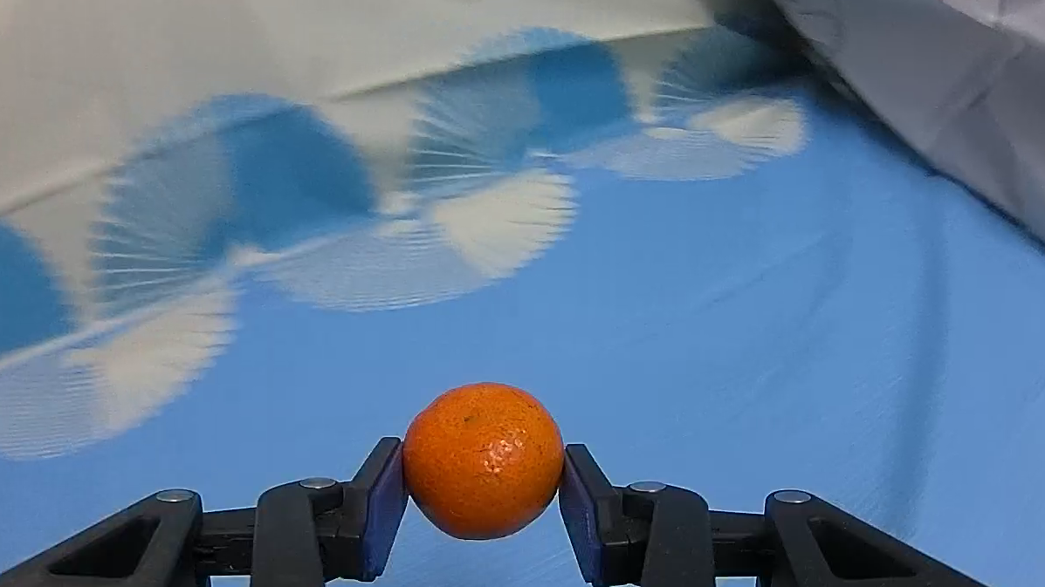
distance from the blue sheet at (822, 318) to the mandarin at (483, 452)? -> roughly 32.9 centimeters
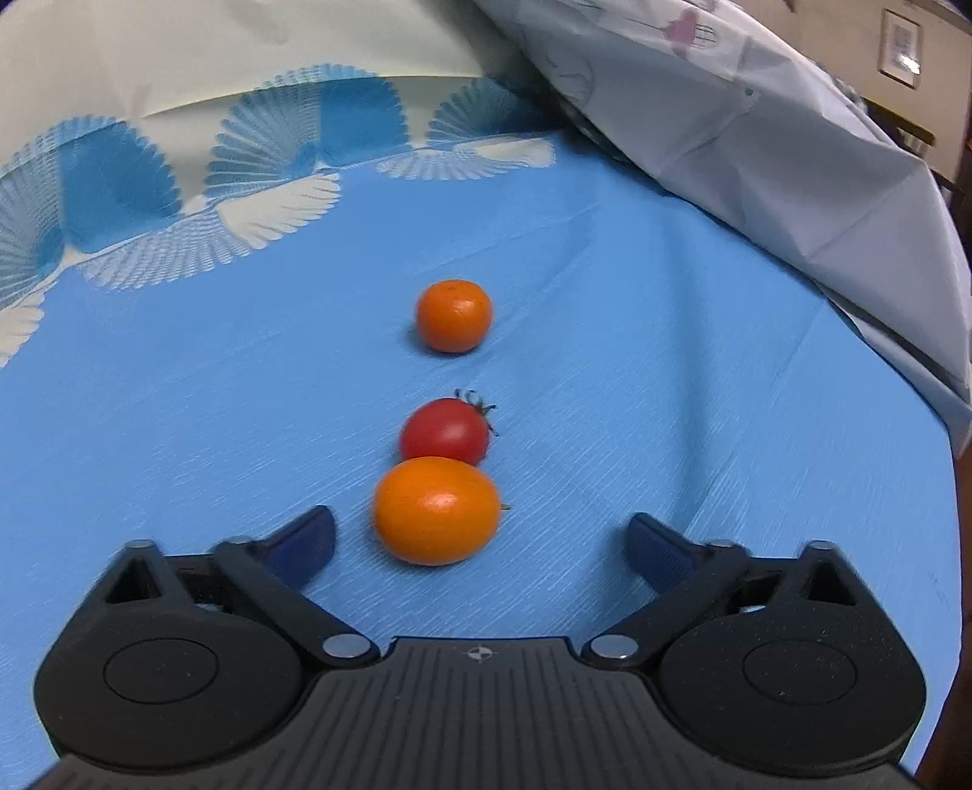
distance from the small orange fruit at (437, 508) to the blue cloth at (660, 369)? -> roughly 14.2 centimeters
